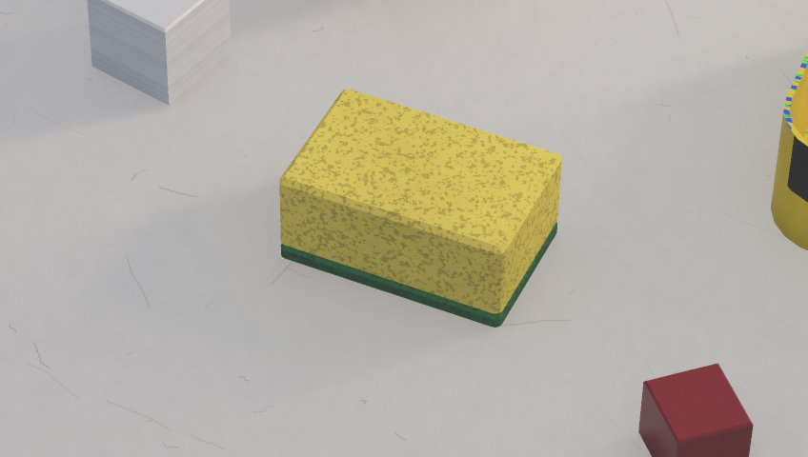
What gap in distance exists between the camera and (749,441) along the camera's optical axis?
1070mm

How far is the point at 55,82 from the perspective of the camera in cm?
122.6

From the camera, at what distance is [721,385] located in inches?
42.38

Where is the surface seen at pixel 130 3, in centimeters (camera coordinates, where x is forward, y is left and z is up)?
(120.1, 10.5, 8.6)

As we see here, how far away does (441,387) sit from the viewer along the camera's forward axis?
111.2cm

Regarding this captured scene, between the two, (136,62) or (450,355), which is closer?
(450,355)

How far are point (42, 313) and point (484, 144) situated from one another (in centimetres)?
17.2

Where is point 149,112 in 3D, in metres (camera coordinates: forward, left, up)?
(1.214, 0.099, 0.045)

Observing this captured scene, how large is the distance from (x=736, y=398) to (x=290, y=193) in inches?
7.09

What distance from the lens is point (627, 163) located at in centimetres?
119.7

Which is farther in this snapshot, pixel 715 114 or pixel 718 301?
pixel 715 114

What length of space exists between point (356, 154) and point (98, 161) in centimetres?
11.3

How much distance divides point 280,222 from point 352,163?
3.5cm

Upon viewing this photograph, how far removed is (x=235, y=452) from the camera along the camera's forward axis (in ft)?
3.569

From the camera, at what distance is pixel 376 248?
113.1cm

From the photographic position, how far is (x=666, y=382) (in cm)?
107.7

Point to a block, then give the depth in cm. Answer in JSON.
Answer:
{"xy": [694, 416], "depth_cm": 106.6}
